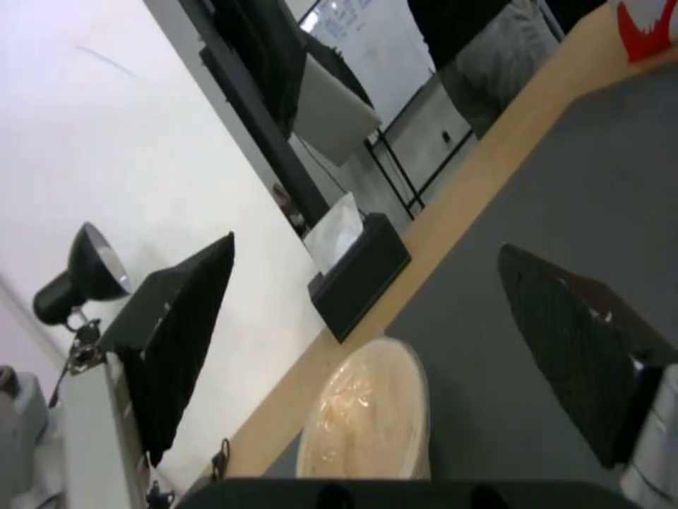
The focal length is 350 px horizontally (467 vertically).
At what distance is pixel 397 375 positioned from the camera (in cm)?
36.1

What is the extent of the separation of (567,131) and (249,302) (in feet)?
2.21

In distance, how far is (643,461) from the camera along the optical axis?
7.0cm

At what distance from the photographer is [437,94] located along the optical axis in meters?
3.04

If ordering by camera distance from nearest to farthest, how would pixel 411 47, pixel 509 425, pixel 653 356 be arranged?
pixel 653 356 → pixel 509 425 → pixel 411 47

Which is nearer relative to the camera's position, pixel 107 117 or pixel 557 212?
pixel 557 212

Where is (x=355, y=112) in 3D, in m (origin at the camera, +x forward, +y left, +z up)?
(1.890, -0.095, 0.591)

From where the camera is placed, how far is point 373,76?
2901 mm

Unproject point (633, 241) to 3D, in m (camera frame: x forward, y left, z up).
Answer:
(0.330, -0.286, 0.011)

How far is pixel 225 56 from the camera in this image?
873 millimetres

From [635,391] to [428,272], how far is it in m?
0.55

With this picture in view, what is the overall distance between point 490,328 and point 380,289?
309 mm

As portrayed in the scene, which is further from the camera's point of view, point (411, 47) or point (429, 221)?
point (411, 47)

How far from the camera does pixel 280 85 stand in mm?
861

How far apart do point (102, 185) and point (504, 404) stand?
81.4 centimetres

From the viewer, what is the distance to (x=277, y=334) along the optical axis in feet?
2.69

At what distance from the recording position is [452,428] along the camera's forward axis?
0.34 m

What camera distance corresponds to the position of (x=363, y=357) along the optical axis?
417 mm

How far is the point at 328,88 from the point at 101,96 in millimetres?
1270

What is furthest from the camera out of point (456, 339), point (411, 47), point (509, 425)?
point (411, 47)

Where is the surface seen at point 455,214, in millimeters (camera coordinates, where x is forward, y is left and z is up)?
(685, -234, 62)

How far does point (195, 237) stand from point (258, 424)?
343 millimetres

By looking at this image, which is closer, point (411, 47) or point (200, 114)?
point (200, 114)
